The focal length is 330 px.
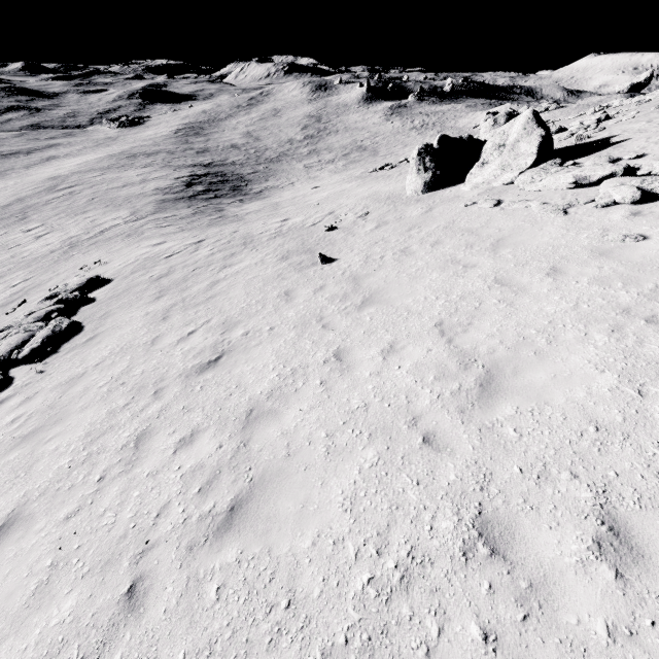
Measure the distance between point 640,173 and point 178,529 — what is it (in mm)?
14995

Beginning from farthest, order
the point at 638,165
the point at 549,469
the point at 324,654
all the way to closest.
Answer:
the point at 638,165
the point at 549,469
the point at 324,654

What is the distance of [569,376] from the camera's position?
16.3 feet

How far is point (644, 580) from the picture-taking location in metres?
2.93

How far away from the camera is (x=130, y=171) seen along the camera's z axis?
4588cm

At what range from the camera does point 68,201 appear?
3459 centimetres

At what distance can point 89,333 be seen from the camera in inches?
447

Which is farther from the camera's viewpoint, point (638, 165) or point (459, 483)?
point (638, 165)

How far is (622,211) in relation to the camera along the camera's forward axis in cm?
877

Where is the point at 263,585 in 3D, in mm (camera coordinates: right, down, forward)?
(-754, 2905, 3740)

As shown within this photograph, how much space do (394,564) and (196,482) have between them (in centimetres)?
323

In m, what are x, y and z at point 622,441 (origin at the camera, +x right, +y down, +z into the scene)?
(3.52, 1.34, 3.96)

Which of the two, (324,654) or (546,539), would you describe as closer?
(324,654)

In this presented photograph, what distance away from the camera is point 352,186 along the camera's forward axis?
28484mm

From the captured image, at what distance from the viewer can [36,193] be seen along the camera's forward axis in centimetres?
3956

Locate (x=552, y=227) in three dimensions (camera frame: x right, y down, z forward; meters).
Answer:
(6.32, -2.90, 9.34)

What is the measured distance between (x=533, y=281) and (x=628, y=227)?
10.3 ft

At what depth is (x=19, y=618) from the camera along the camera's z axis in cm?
407

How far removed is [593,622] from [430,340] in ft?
14.6

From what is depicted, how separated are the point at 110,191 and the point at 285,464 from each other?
141ft

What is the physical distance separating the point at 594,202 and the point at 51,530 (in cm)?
1474

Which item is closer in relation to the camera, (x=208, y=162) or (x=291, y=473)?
(x=291, y=473)

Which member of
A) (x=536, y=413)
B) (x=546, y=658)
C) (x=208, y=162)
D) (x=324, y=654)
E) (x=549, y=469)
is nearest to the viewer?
(x=546, y=658)
